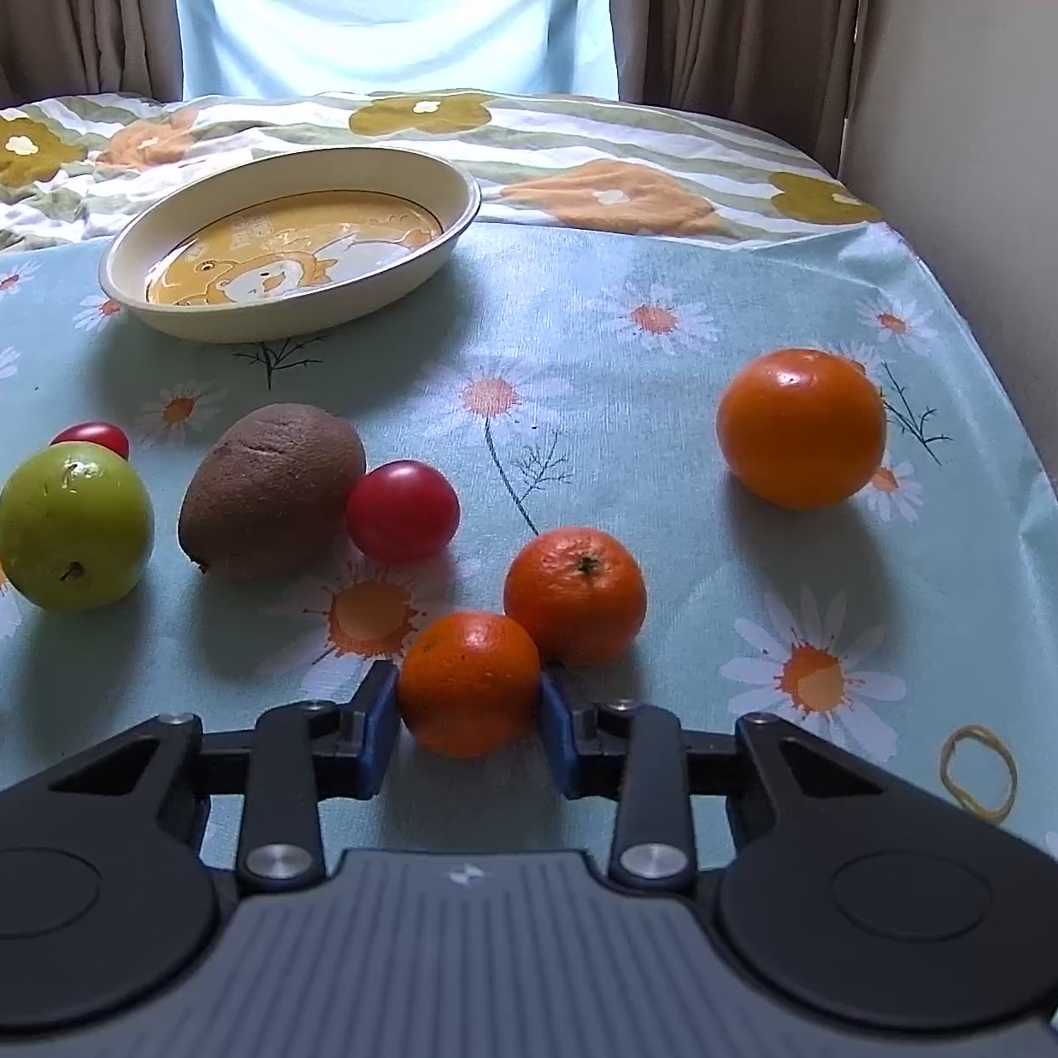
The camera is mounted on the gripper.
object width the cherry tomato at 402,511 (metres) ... 0.033
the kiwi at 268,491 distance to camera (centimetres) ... 17.7
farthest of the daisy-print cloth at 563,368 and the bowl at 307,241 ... bowl
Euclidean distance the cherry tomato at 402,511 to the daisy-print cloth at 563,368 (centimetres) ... 11.2
